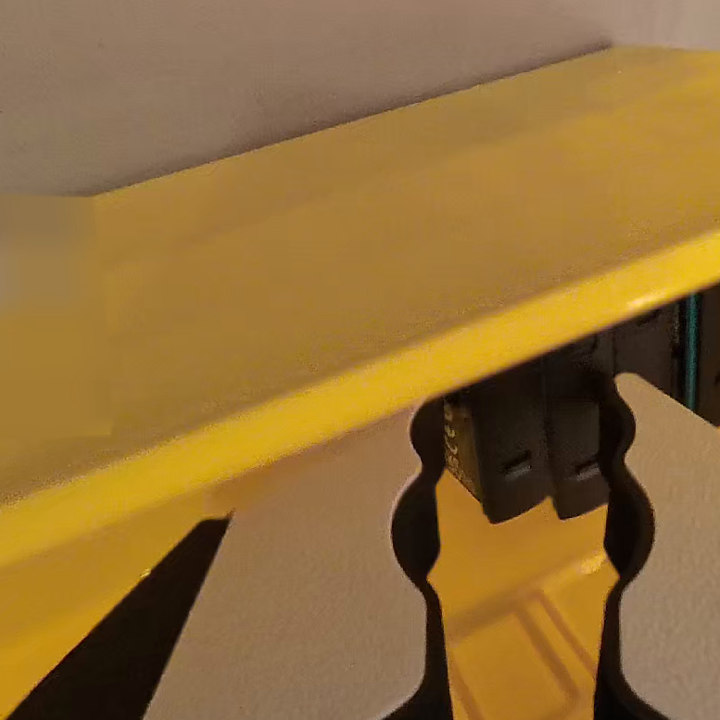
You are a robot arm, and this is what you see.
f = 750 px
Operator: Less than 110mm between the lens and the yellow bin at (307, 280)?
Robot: Yes
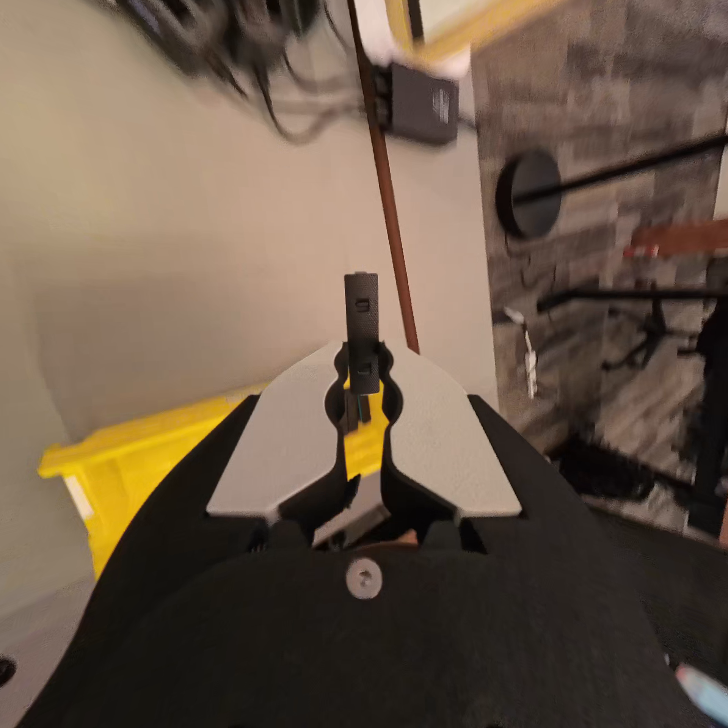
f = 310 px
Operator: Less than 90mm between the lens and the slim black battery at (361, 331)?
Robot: No
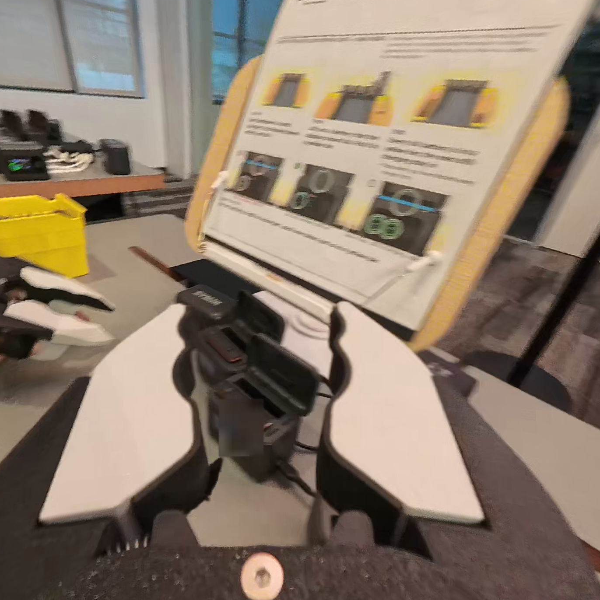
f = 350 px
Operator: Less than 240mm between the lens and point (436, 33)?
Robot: No
